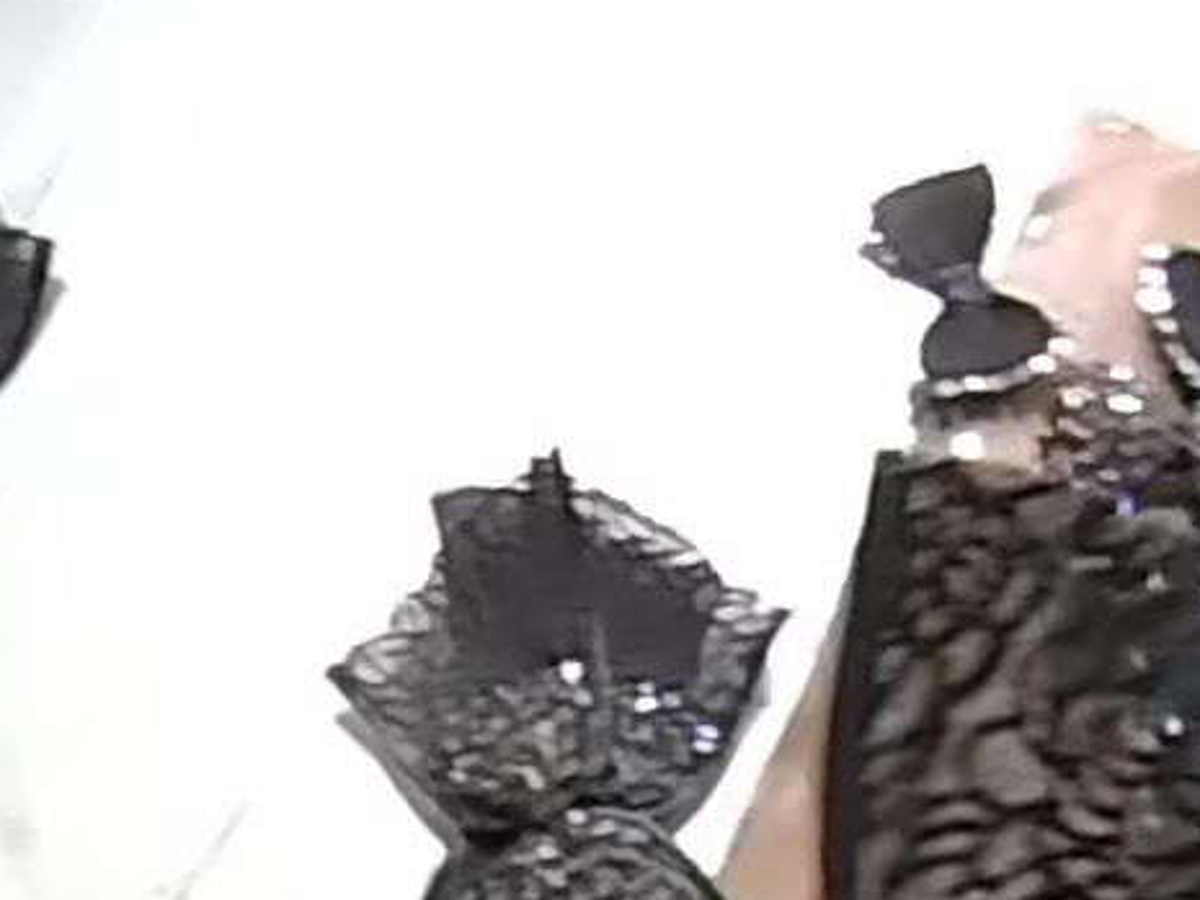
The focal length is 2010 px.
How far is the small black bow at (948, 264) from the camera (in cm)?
69.9
